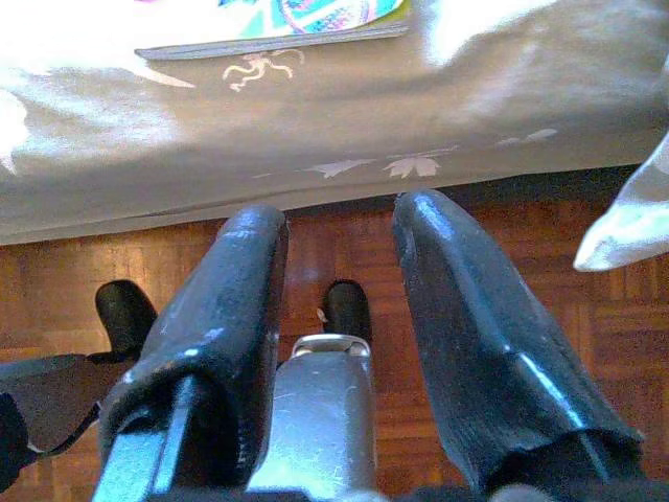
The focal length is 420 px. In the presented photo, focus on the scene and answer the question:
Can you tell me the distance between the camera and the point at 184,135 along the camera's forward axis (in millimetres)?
274

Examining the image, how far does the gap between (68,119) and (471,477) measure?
29.8cm

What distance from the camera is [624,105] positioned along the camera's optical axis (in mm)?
271

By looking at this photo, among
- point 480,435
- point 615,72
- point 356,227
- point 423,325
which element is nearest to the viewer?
point 480,435

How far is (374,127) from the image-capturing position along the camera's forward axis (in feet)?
0.945

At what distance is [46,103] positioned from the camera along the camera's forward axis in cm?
25.9

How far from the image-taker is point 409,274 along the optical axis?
93mm

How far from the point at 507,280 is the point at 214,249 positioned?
48 mm

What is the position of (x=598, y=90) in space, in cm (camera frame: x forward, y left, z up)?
(26.3, -17.2, 10.1)

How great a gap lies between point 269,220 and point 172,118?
215 millimetres

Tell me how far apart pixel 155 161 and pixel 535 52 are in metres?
0.258

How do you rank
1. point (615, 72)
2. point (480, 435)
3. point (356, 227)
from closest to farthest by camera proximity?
point (480, 435), point (615, 72), point (356, 227)

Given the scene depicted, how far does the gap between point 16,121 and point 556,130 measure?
0.370 m

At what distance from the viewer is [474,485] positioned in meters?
0.064

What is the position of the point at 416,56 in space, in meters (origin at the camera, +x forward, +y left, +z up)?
(0.246, -0.051, 0.113)

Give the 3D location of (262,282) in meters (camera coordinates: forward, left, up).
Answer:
(0.066, 0.011, -0.006)

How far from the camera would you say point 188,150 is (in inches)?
11.24

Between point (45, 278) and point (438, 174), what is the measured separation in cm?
65.8

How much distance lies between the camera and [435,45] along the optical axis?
0.242 meters

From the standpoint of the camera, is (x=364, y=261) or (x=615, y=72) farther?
(x=364, y=261)

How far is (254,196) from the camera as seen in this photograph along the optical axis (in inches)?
15.70

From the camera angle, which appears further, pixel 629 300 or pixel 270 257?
pixel 629 300
